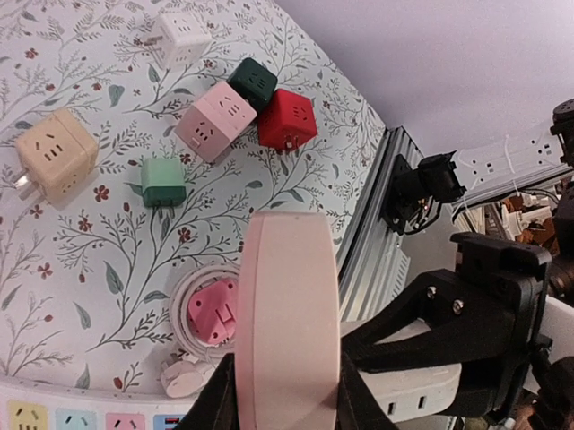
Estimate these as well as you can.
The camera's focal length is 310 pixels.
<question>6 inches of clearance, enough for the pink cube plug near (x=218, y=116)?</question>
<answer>Yes.</answer>
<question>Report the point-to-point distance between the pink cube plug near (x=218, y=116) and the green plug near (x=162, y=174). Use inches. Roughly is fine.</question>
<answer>3</answer>
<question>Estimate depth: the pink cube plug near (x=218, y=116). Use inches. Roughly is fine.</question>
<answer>12</answer>
